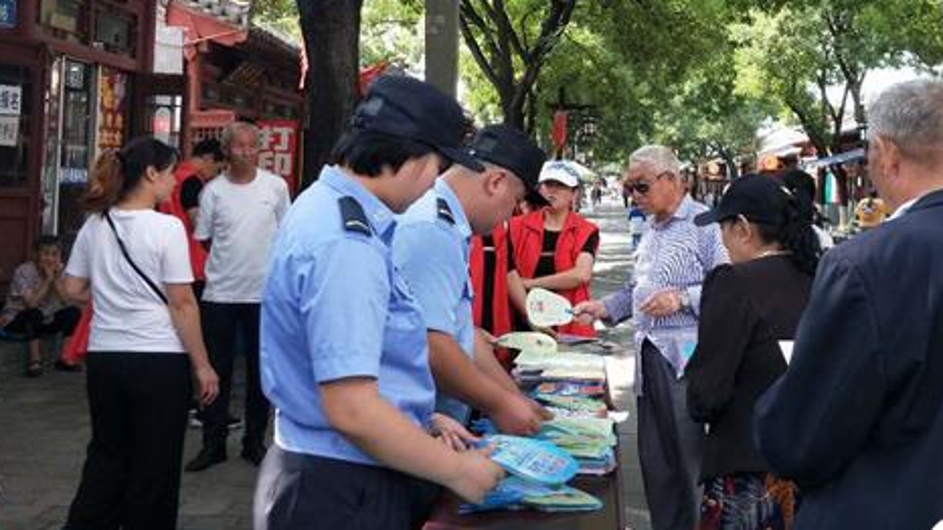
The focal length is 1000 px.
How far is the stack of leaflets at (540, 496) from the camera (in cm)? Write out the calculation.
Opposite edges: (460, 505), (602, 505)
Real span ≈ 37.4 cm
Span in the image = 602 - 460 = 142 px
Depth = focal length * real span / span in the image = 1000 * 37.4 / 142 = 263.4 cm
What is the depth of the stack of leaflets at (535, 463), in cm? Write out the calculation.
Opposite edges: (483, 448), (577, 466)
Real span ≈ 25.8 cm
Span in the image = sqrt((577 - 483)^2 + (466 - 448)^2) = 96 px
Depth = focal length * real span / span in the image = 1000 * 25.8 / 96 = 268.8 cm
